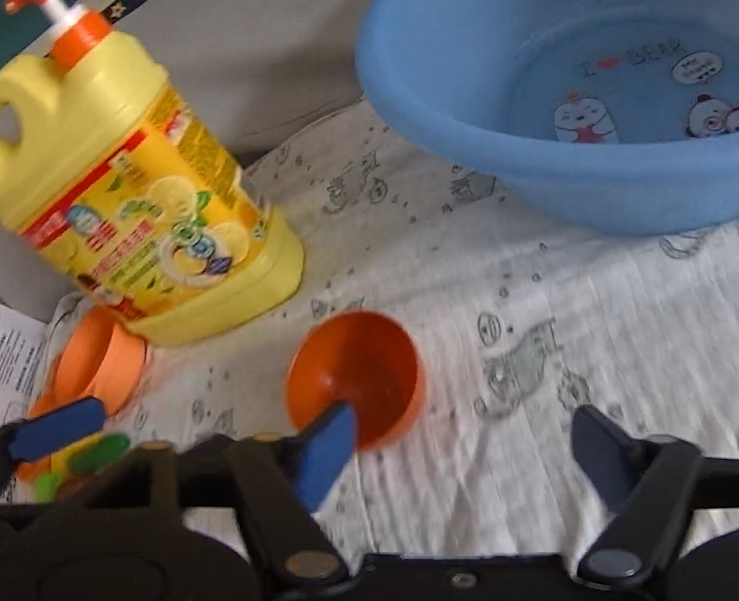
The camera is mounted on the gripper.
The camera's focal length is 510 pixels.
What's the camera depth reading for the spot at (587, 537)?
0.167 m, roughly.
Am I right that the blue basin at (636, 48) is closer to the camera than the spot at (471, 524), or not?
No
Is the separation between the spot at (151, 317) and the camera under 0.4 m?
Yes
